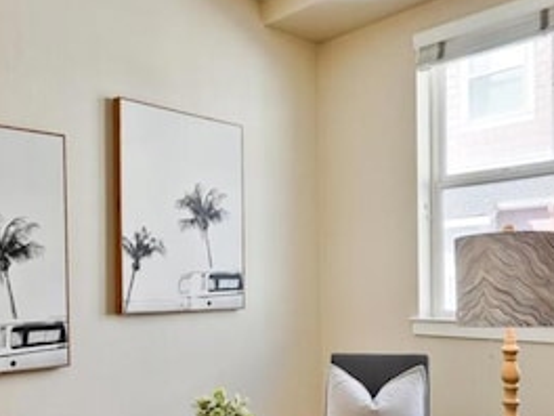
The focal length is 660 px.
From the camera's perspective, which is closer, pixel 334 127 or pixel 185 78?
pixel 185 78

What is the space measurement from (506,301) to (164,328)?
2.02 metres

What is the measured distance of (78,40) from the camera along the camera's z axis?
10.2 feet

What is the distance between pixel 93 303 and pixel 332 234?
1.61 m

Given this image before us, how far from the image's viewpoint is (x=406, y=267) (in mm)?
3682

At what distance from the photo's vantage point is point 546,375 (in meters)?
2.98

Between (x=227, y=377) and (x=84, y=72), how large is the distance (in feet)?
5.50

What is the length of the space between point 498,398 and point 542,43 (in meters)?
1.72

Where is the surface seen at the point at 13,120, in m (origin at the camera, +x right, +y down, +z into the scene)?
(-1.08, -0.34, 2.84)

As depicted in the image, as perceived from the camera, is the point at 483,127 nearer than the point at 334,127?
Yes

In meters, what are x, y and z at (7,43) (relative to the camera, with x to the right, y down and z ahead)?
(-1.10, -0.66, 2.87)

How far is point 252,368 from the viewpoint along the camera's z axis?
367cm

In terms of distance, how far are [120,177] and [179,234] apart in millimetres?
411

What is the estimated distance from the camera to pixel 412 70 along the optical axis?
3746mm

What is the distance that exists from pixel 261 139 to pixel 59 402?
71.3 inches

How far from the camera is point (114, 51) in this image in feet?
10.6

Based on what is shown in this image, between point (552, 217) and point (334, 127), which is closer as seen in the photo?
point (552, 217)

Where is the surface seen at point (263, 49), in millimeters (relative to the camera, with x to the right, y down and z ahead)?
(-73, -885, 3943)

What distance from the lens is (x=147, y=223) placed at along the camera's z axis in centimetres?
321

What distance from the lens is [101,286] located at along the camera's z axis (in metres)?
3.05

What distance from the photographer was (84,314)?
9.75 feet
